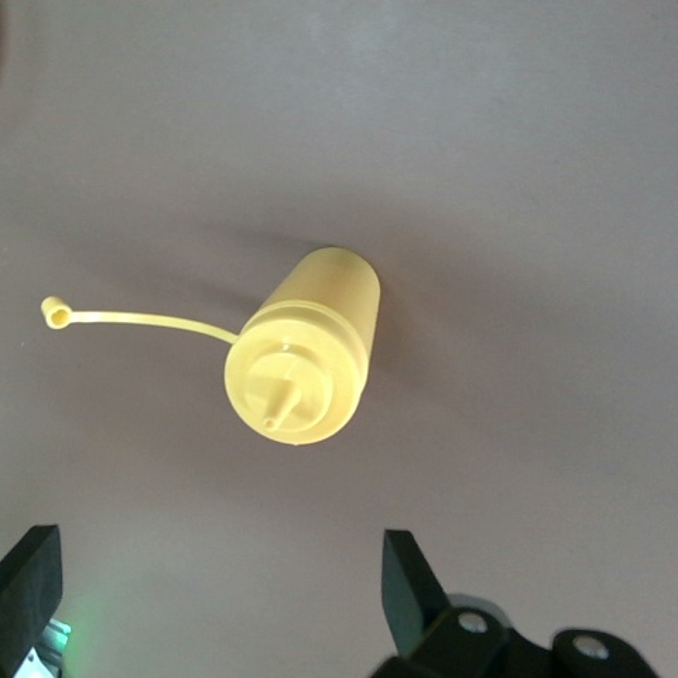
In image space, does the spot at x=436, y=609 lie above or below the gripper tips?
below
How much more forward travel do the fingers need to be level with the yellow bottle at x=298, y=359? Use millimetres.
69 mm
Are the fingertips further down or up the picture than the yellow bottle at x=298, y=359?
down
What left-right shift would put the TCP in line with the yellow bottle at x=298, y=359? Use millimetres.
26 mm to the right
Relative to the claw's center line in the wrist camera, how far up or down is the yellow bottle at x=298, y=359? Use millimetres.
45 mm up
